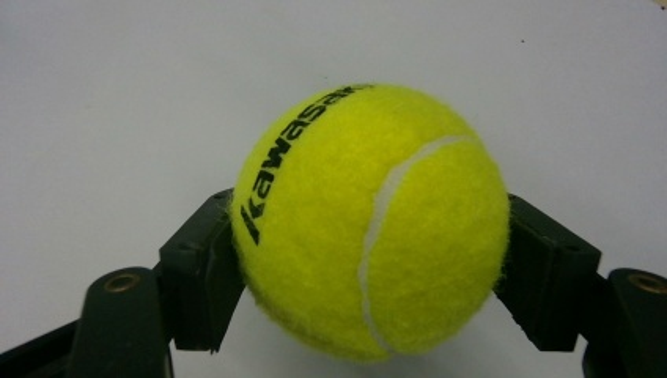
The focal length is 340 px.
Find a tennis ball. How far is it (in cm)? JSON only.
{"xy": [368, 208], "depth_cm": 6.1}
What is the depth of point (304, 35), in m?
0.186
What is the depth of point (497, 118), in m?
0.171
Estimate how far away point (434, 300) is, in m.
0.065
